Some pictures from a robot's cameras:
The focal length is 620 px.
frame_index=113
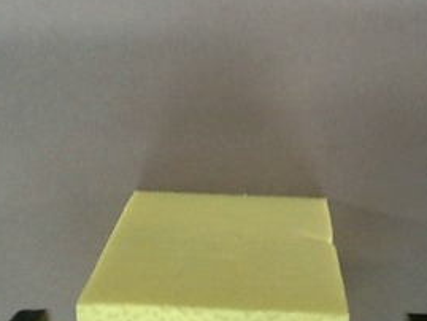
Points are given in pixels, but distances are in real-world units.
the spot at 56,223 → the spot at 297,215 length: 77 mm
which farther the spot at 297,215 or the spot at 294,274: the spot at 297,215
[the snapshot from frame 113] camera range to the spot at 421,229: 190 mm
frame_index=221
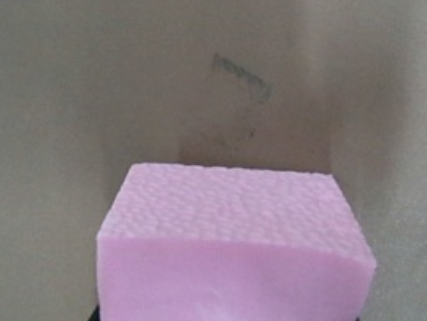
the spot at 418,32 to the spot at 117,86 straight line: 90 mm
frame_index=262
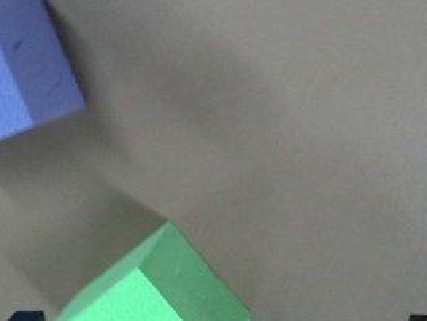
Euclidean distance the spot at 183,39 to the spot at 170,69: 15 mm
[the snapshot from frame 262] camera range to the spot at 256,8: 270 mm
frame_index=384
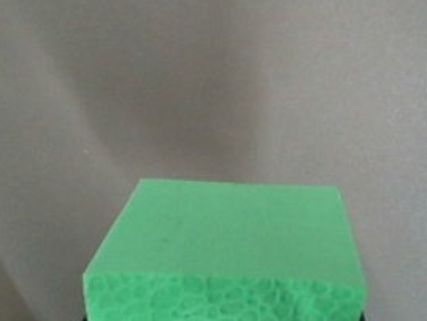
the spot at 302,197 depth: 179 mm
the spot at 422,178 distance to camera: 271 mm
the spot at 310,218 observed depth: 163 mm
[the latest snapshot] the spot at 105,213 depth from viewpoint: 297 mm
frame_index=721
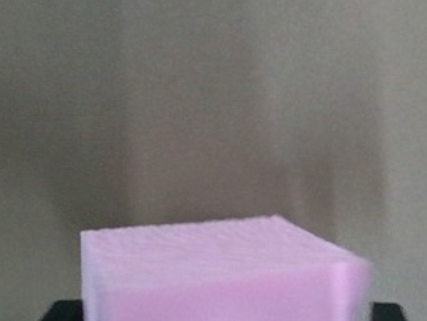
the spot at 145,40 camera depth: 192 mm
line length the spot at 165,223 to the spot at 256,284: 53 mm
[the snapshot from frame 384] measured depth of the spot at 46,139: 289 mm
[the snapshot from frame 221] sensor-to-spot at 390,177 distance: 180 mm
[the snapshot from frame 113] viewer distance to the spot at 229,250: 160 mm
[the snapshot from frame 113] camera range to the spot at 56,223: 200 mm
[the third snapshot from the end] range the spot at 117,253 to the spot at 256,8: 132 mm
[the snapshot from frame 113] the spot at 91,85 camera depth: 184 mm
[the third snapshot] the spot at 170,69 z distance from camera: 280 mm
